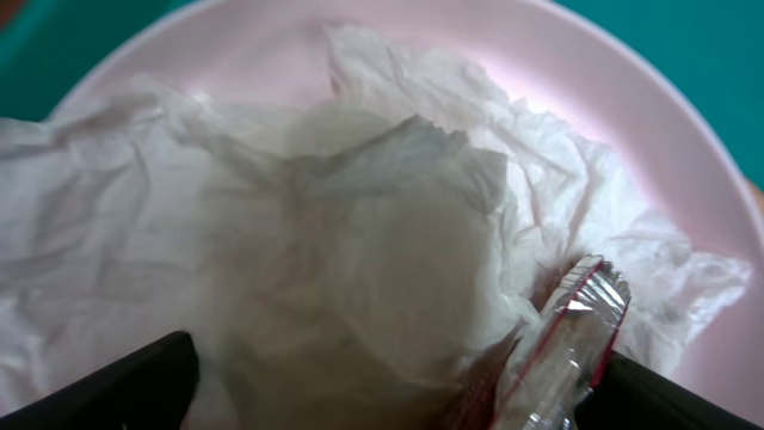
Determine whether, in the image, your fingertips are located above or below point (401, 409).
above
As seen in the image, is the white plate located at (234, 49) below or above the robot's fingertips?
above
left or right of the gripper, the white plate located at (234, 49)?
left
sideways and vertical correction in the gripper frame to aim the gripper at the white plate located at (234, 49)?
left by 3.3 cm; up by 6.8 cm
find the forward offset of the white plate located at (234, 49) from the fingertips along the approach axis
about 2.5 cm
